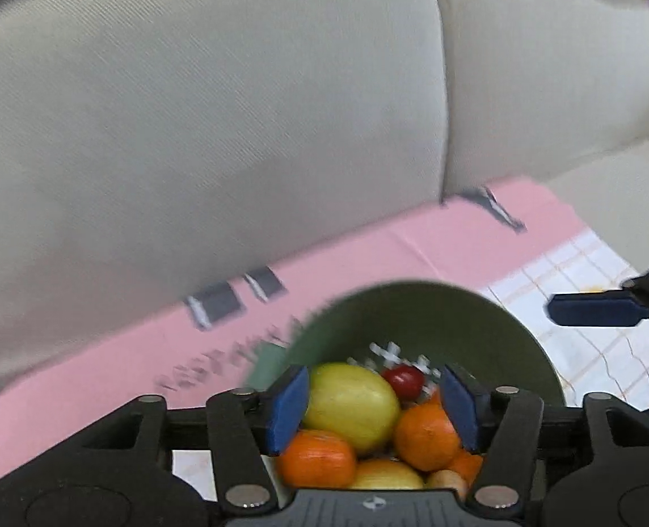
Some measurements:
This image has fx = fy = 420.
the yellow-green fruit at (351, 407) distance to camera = 24.2 centimeters.
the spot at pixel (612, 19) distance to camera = 43.3 centimeters.
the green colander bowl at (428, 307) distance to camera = 27.8 centimeters.
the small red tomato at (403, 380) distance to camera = 27.8 centimeters.
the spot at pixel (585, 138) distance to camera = 50.9 centimeters.
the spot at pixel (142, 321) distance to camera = 33.7 centimeters.
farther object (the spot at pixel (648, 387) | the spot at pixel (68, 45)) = The spot at pixel (648, 387).
